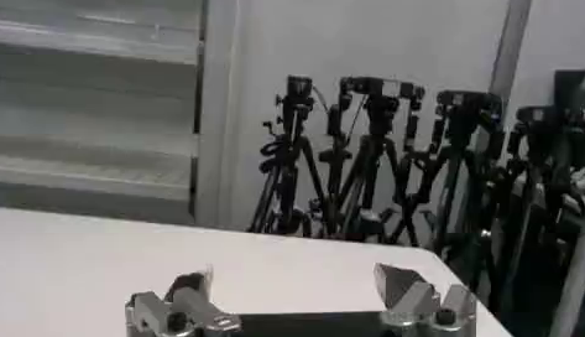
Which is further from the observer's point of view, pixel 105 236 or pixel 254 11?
pixel 254 11

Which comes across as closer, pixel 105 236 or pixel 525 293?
pixel 105 236

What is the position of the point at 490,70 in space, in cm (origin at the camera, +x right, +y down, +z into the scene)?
(80.3, -39.7, 168.6)

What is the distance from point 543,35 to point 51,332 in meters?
1.89

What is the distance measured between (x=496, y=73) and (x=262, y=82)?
37.13 inches

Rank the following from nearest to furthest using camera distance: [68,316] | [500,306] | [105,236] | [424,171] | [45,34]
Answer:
[68,316]
[105,236]
[45,34]
[500,306]
[424,171]

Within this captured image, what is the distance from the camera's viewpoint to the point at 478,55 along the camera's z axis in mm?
1664

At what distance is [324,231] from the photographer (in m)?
1.29

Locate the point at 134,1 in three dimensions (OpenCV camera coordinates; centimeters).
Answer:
(-54.0, -56.5, 141.4)

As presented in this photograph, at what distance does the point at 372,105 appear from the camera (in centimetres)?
127.4

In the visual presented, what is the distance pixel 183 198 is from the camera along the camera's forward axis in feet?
3.61

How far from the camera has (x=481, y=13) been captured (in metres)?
1.62

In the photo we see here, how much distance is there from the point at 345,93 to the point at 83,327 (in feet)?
3.20

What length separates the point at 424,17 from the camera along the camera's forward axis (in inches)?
63.66

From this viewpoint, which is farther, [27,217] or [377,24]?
[377,24]

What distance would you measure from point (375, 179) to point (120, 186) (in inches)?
30.04

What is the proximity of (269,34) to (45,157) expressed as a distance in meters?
0.90

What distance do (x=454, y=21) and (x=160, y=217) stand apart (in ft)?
4.43

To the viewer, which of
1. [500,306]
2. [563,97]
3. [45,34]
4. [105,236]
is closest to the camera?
[105,236]

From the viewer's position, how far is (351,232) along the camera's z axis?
4.195ft

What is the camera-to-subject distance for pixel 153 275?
50.5cm

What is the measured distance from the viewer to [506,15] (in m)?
1.63

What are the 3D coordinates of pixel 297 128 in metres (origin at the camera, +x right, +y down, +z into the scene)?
(0.013, -0.106, 1.101)
